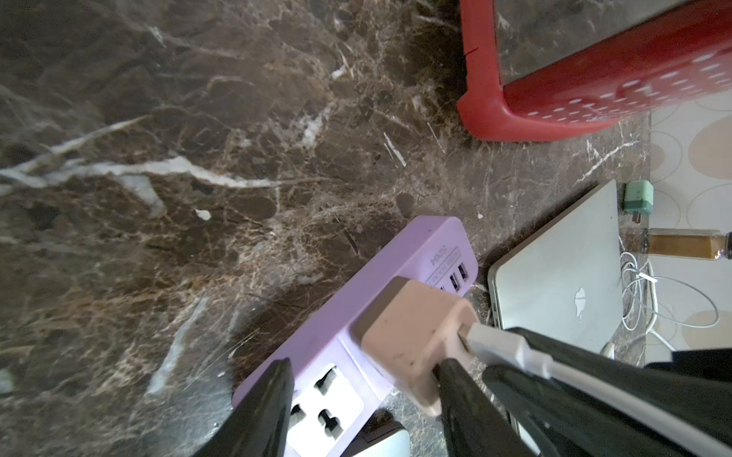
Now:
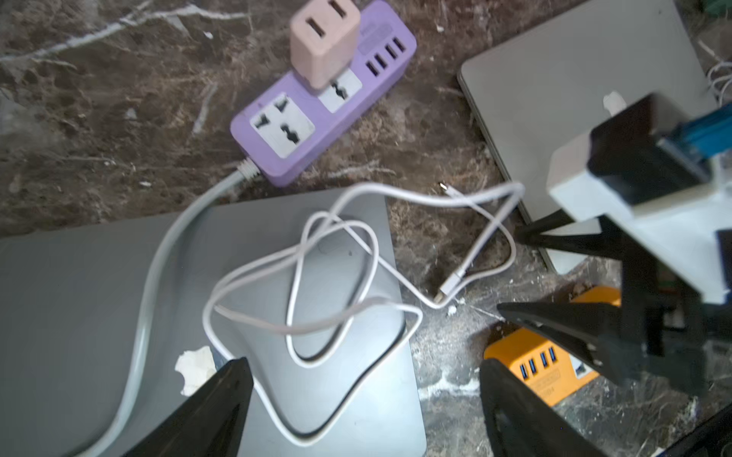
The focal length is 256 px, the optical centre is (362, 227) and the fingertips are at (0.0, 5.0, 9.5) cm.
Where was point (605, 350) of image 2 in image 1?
out of view
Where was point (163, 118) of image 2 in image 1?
[84, 378]
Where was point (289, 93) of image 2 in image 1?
[339, 364]
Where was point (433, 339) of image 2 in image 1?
out of view
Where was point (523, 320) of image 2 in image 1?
out of view
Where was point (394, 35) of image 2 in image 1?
[460, 262]
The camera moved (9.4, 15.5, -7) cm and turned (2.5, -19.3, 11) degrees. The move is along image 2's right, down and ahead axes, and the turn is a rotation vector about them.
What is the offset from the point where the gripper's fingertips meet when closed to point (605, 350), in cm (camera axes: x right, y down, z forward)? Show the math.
Same point in image 1: out of view, so can't triangulate
Depth ≈ 13.9 cm
Right of the camera ≈ 13.3 cm
Down from the camera ≈ 6.3 cm
From the fingertips = (right, down, depth) − fingertips = (13.3, 6.3, 13.9) − (0.0, 5.0, 9.5) = (13.3, 1.3, 4.4) cm
Between the fingers? no
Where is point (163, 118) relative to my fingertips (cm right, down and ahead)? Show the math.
Same point in image 1: (84, 378)
Lens distortion: small
Corrected for the turn = (84, 378) rotated by (-2.5, 19.3, -11) degrees = (246, 391)
Disparity in y = 391 − 118 = 273 px
Pixels from centre = 391 − 227 = 164 px
Depth = (focal length × move down − pixels from centre × move ahead) ÷ disparity = (256 × 15.5 − 164 × (-7)) ÷ 273 = (3968 − (-1148)) ÷ 273 = 5116 ÷ 273 = 18.7 cm
Right of the camera ≈ -14.5 cm
Down from the camera ≈ -7.5 cm
From the fingertips = (right, down, depth) − fingertips = (-14.5, -7.5, 18.7) − (0.0, 5.0, 9.5) = (-14.5, -12.5, 9.2) cm
Between the fingers? no
